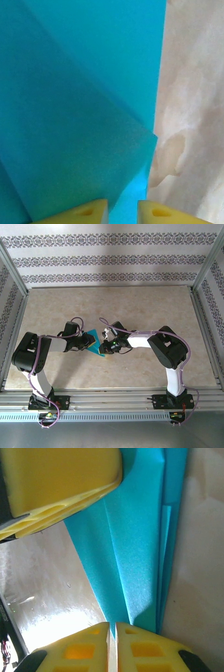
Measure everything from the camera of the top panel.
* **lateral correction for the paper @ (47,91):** Left
